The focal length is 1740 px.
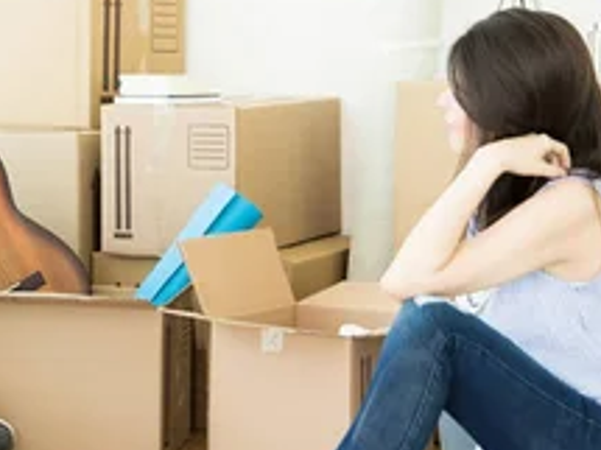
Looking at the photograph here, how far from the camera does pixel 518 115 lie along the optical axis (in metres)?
2.48

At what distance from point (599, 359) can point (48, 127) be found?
1724 mm

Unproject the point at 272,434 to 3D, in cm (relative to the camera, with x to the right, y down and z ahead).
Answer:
(-5, 38, 318)

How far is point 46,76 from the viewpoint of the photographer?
379cm

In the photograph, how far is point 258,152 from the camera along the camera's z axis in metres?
3.70

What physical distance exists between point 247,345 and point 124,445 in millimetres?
411

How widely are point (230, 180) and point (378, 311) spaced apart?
0.46 m

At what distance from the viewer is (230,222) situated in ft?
11.1

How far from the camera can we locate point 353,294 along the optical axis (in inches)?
140

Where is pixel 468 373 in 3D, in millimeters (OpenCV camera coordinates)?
(222, 197, 2346)

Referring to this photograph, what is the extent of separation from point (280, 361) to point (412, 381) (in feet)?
2.76

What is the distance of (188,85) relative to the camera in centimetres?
369

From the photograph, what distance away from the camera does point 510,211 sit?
2511 mm

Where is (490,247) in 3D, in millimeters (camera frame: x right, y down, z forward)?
(263, 31, 2442)

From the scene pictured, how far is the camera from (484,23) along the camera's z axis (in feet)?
8.16

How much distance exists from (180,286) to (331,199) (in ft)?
3.14

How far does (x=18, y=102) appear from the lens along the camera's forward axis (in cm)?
381

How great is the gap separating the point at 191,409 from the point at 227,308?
0.67 meters
